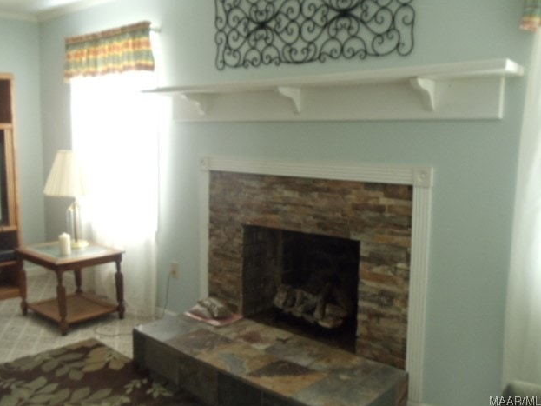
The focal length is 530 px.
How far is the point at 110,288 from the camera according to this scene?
3961 millimetres

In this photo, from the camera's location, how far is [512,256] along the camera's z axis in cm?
208

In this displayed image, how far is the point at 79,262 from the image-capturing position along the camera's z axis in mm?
3434

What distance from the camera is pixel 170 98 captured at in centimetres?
341

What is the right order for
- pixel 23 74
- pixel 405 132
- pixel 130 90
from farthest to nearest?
pixel 23 74 > pixel 130 90 > pixel 405 132

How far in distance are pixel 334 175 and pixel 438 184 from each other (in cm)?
52

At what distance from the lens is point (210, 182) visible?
10.7 feet

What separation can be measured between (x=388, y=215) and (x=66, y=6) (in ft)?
10.2

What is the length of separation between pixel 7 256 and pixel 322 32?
290cm

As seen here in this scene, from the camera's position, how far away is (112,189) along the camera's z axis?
3.85 metres

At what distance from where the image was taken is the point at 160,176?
3574 millimetres

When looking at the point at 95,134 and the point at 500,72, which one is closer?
the point at 500,72

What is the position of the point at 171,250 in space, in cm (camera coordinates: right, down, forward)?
(-66, 32, 357)

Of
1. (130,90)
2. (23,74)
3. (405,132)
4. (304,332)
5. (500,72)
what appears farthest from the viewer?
(23,74)

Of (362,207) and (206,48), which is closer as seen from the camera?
(362,207)

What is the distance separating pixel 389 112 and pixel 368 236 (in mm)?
582

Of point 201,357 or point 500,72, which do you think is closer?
point 500,72

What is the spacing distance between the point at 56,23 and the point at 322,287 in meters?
3.08

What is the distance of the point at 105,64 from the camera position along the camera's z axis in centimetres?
369

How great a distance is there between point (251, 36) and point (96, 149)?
166 cm

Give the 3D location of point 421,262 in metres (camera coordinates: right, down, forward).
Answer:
(0.66, 0.26, 2.35)

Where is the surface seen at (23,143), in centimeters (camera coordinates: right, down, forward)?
(-213, -51, 460)

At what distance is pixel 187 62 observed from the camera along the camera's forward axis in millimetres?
3306
